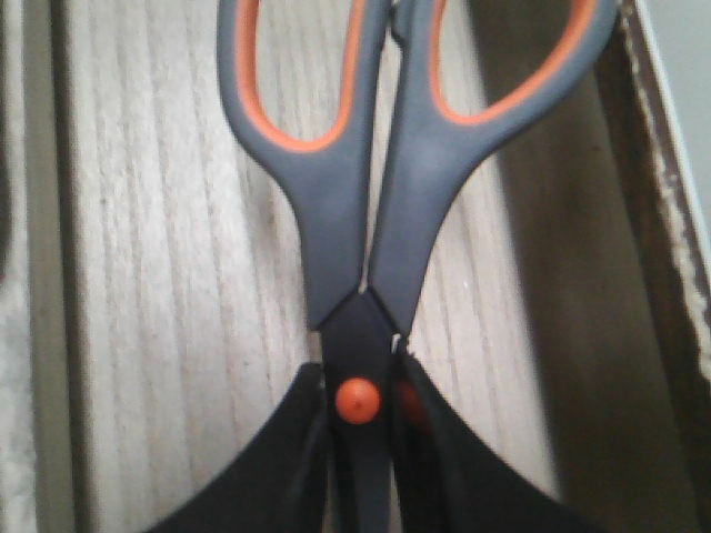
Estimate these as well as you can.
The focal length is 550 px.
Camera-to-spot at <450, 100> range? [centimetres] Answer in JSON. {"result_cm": 22.2}
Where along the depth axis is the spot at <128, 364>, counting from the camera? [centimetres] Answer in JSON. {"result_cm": 16.5}
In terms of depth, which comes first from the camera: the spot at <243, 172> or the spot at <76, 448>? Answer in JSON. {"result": "spot at <76, 448>"}
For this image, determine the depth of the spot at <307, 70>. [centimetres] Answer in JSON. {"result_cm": 20.6}
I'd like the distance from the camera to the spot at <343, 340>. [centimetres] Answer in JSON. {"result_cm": 11.6}
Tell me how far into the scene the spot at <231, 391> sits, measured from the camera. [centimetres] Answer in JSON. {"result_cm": 17.2}
